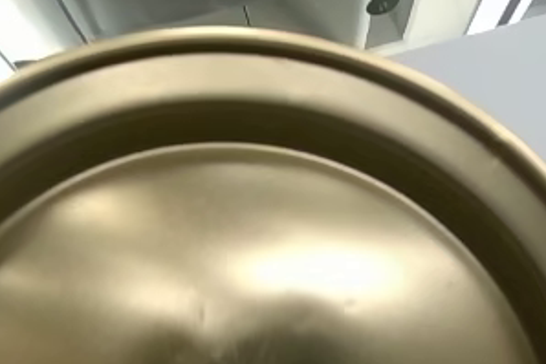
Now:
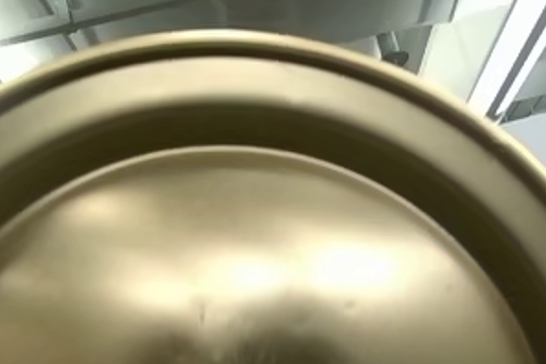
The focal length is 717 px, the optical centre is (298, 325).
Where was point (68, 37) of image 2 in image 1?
out of view
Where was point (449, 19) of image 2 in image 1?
out of view
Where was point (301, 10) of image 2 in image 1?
out of view
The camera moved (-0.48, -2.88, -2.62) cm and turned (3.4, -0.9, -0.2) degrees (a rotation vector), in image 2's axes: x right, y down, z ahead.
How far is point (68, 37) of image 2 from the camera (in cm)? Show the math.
Match in image 1: out of view, so can't triangulate
Depth by eye ≈ 258.7 cm
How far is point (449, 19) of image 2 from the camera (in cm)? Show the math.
Match in image 1: out of view, so can't triangulate
Depth by eye ≈ 311.3 cm
